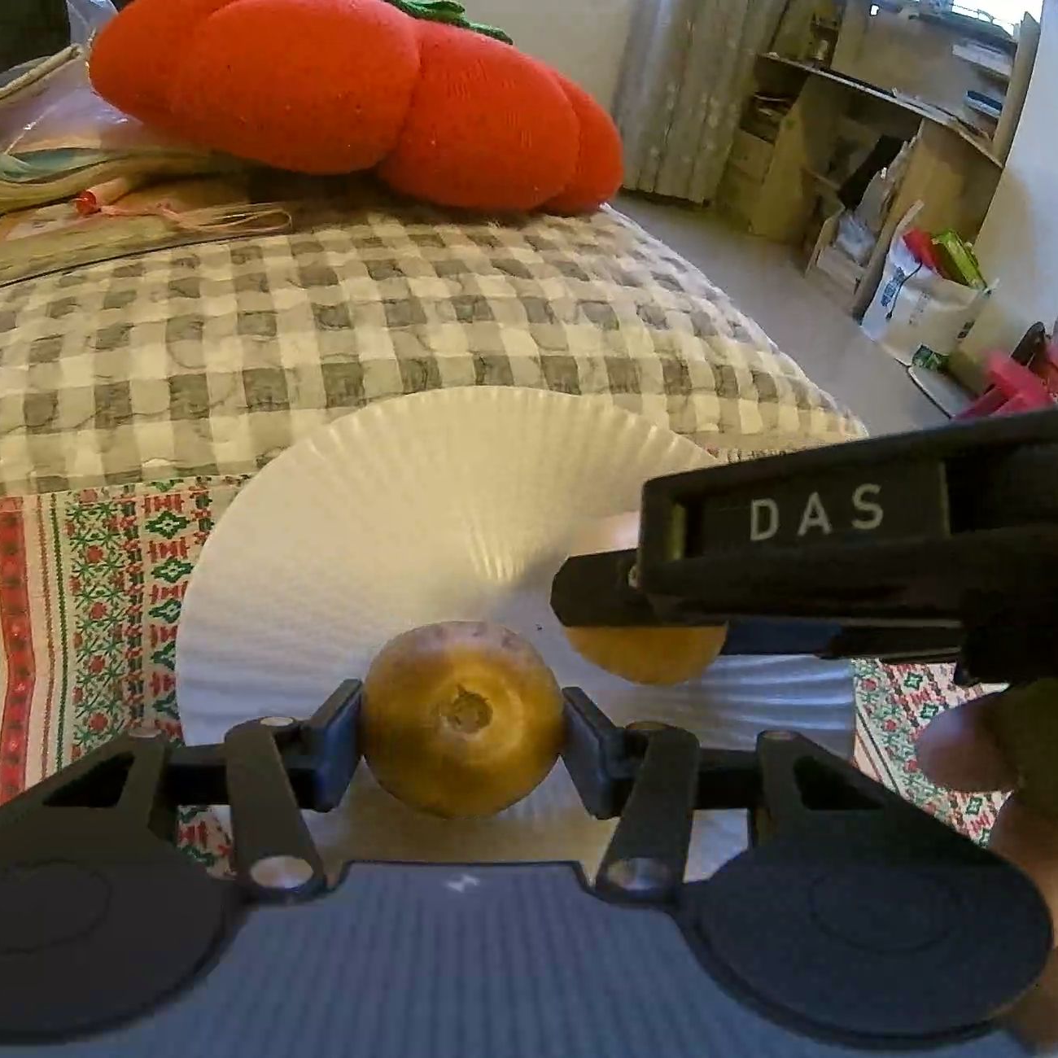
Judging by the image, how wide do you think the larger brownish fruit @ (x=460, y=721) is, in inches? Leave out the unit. 1.7
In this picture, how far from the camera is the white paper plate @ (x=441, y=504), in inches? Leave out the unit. 8.1
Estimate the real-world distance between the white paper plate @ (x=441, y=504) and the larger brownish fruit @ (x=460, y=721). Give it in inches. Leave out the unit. 3.9
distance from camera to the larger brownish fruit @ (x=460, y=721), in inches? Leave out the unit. 4.7
